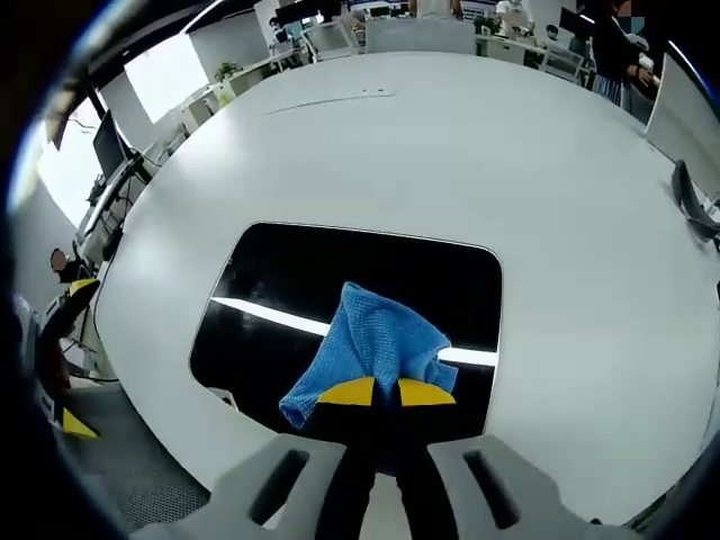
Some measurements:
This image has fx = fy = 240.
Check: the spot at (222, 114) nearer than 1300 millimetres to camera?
yes
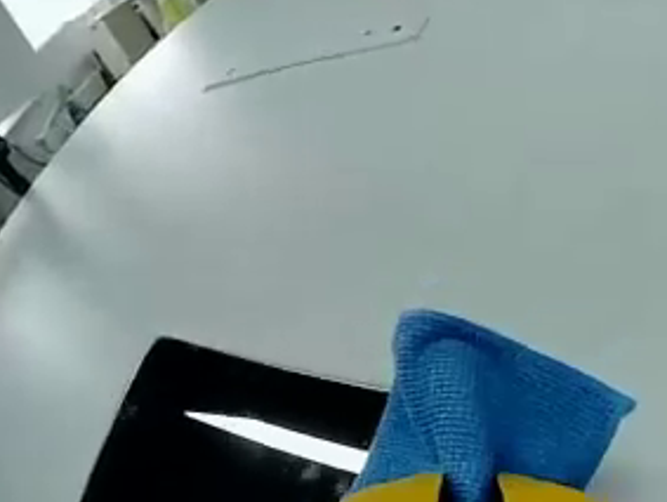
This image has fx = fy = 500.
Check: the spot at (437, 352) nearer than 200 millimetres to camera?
yes
